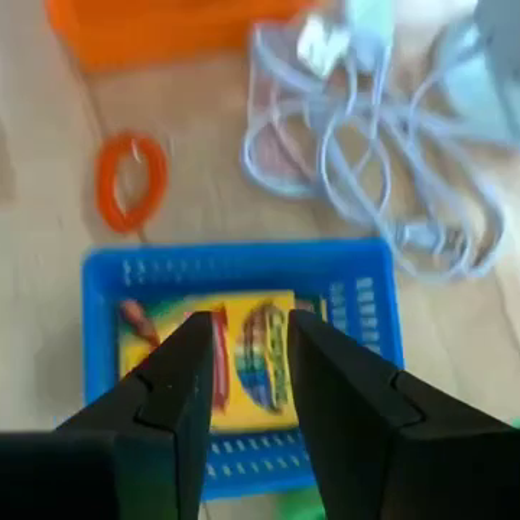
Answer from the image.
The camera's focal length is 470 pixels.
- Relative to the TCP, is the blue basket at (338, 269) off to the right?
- yes
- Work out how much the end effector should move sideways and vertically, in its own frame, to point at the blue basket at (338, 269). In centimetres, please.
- Move 5.5cm right and 4.1cm down.
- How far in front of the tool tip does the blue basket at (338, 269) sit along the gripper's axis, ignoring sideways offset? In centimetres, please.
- Around 14.4cm to go.
